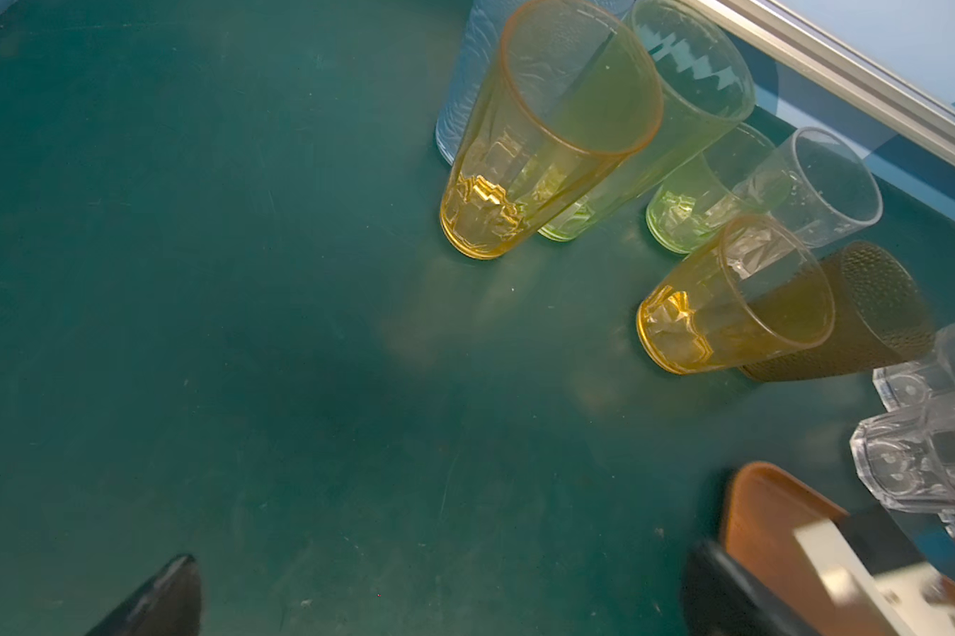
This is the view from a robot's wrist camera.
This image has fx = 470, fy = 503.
- Would the centre of the photo get closer to the amber tumbler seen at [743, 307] if the amber tumbler were nudged slightly rightward?
= no
- Rotate the picture 90 degrees anticlockwise: which edge, bottom or top, is the orange tray seen at [771, 504] now closer to?
= top
- Which side should I shove the orange tray seen at [771, 504] from, left or right, so it slides out of the frame across the closer side edge?
= left
